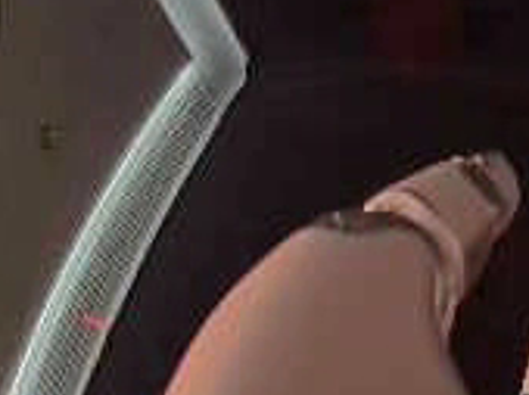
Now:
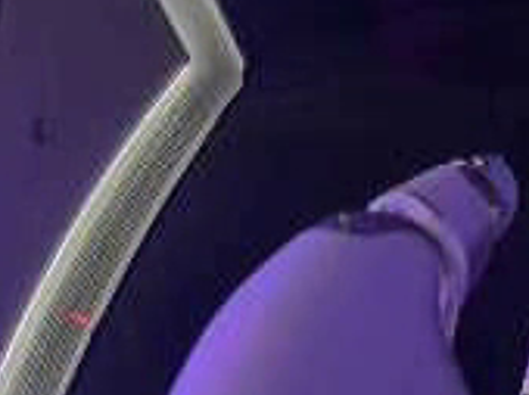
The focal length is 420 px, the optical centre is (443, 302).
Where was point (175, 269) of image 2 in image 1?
[186, 267]
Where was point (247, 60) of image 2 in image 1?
[249, 56]
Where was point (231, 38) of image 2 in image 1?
[233, 35]
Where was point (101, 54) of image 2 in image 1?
[103, 59]
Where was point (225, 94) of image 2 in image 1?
[229, 91]
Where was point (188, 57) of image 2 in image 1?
[190, 56]
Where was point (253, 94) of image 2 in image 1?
[256, 90]
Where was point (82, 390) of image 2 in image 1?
[97, 394]
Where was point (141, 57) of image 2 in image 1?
[143, 58]
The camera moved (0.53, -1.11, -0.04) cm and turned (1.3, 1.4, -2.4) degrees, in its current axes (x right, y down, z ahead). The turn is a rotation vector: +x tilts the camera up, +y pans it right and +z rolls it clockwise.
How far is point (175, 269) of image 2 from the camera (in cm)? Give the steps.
Same point in image 1: (186, 267)
Lens distortion: too large to triangulate
Depth ≈ 106.3 cm
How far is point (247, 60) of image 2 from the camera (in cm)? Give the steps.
Same point in image 1: (249, 56)
Lens distortion: too large to triangulate
Depth ≈ 136.2 cm
